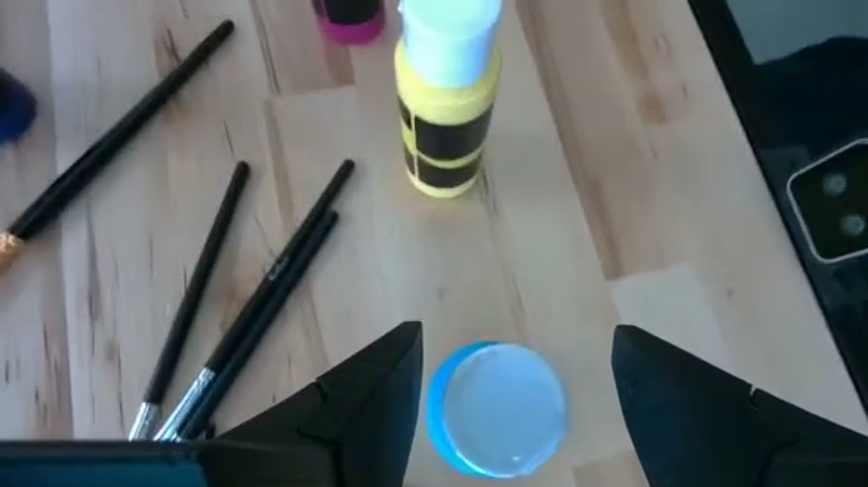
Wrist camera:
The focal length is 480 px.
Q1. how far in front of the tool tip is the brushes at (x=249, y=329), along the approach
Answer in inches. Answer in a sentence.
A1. Looking down the gripper's axis, the fingertips are behind the brushes at (x=249, y=329) by 2.9 in.

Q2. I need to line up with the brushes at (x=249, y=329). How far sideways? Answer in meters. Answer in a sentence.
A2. The side offset from the fingertips to the brushes at (x=249, y=329) works out to 0.101 m to the left.

